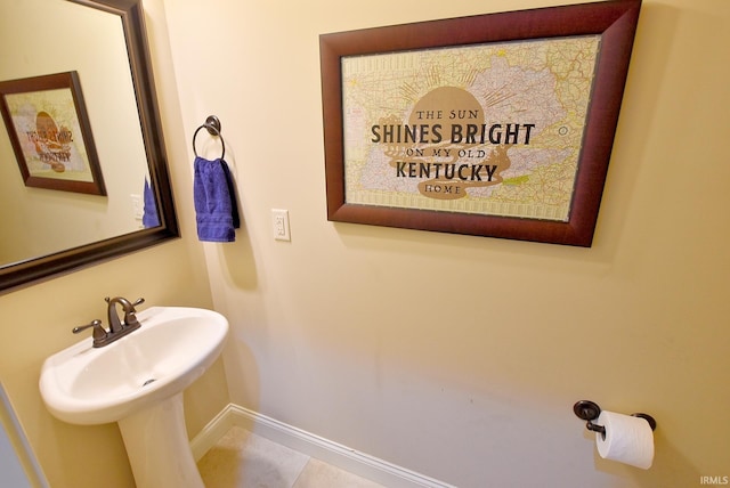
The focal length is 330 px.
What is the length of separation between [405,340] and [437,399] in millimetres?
257

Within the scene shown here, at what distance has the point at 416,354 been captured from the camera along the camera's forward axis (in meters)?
1.21

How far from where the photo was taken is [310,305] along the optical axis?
4.39 ft

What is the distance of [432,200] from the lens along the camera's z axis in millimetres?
1005

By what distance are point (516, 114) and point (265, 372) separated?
1.49 m

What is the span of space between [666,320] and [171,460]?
1.64 metres

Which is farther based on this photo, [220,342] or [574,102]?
[220,342]

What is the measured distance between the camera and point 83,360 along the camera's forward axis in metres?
1.02

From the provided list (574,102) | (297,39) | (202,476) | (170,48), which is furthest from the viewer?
(202,476)

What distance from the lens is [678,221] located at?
2.64 ft

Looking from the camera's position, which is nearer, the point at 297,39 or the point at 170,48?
the point at 297,39

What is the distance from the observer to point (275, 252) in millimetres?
1341

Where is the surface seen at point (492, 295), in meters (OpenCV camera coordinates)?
(0.40, 0.16, 1.03)

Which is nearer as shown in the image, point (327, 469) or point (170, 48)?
point (170, 48)

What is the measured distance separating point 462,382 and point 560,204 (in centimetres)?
69

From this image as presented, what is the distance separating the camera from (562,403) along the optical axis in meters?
1.04

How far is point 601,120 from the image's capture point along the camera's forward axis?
79 centimetres

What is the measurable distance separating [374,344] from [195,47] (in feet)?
4.34

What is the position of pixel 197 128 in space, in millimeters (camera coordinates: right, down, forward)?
(-671, -465, 1308)

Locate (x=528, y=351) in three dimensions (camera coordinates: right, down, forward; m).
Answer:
(0.52, 0.34, 1.04)

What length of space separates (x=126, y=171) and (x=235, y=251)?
1.61 feet

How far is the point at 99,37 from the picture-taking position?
1100mm

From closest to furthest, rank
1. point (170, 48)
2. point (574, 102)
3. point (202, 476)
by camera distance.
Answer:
point (574, 102) < point (170, 48) < point (202, 476)
